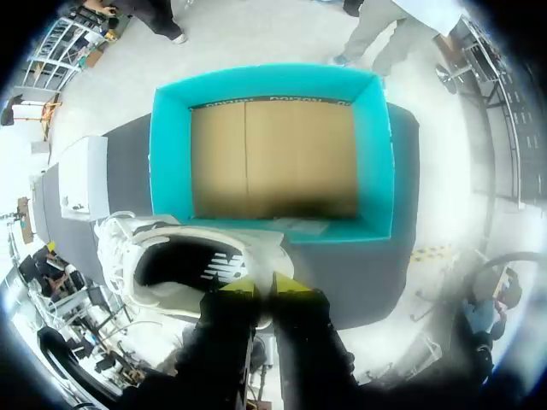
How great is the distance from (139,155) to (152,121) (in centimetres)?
24.9

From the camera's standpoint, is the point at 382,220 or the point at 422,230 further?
the point at 422,230

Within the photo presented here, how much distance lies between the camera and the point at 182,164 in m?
0.362

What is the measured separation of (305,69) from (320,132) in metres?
0.160

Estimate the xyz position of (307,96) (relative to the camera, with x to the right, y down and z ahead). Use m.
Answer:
(0.085, -0.240, 0.334)

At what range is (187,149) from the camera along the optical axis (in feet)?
1.239

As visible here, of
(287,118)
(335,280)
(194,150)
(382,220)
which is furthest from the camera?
(335,280)

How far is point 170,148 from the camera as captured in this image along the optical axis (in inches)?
12.29

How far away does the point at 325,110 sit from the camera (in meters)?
0.353

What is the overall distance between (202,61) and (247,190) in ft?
1.554

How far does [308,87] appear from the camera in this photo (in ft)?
0.958

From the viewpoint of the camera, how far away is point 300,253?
42.7cm

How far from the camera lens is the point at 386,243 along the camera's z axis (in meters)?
0.402

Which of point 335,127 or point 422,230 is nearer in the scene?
point 335,127

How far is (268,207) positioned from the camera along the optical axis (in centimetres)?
40.6

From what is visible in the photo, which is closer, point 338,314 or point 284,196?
point 284,196

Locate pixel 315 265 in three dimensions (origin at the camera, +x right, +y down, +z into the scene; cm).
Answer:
(12.0, 14.6, 42.9)

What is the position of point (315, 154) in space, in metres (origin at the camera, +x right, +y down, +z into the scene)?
(0.105, -0.117, 0.376)

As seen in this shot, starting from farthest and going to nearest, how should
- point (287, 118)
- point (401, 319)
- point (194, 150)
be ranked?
point (401, 319) > point (194, 150) > point (287, 118)

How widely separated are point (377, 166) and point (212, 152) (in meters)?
0.351

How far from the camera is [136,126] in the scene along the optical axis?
40.8 centimetres

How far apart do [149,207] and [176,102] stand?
0.307m

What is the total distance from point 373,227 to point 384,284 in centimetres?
27.0
